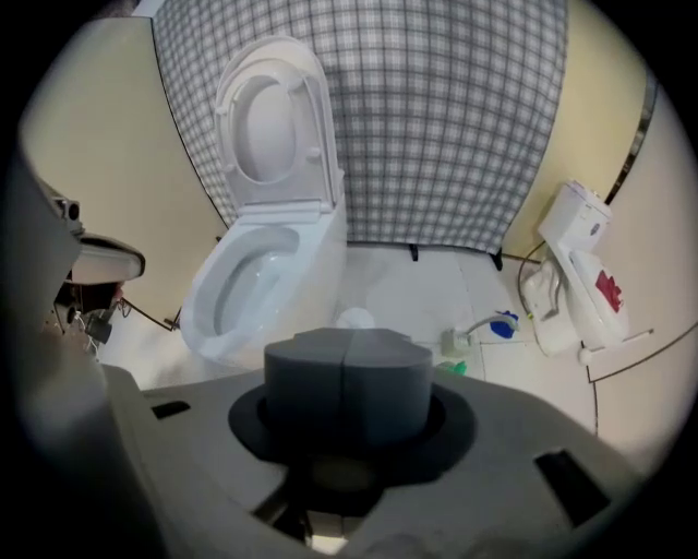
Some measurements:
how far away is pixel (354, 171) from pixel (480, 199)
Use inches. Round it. about 23 inches
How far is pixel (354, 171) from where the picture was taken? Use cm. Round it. about 63 centimetres
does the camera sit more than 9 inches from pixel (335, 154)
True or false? true
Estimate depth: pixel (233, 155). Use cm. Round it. about 37 centimetres
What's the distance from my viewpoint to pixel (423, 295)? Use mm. about 762 millimetres
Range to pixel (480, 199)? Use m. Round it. about 0.61 metres
